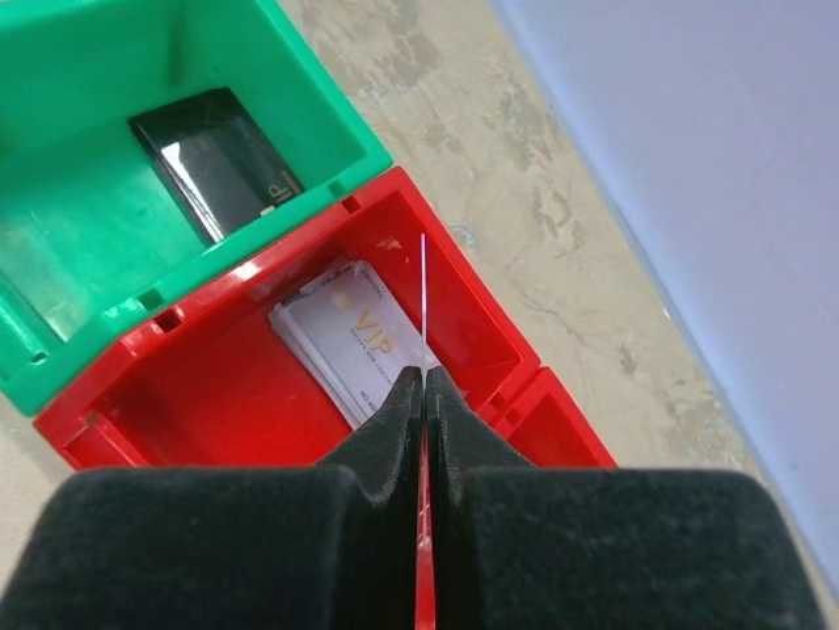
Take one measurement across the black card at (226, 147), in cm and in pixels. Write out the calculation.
Real size ≈ 5.9 cm
Edges: (170, 188), (257, 126)
Size in the image = √((257 − 170)² + (188 − 126)²) = 107 px
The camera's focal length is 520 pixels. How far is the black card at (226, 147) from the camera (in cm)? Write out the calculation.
Distance = focal length × real size / size in the image = 520 × 5.9 / 107 = 28.7 cm
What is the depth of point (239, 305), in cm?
22.1
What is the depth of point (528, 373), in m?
0.25
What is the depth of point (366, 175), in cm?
23.4
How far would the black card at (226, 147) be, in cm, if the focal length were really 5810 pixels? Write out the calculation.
Distance = focal length × real size / size in the image = 5810 × 5.9 / 107 = 320.4 cm
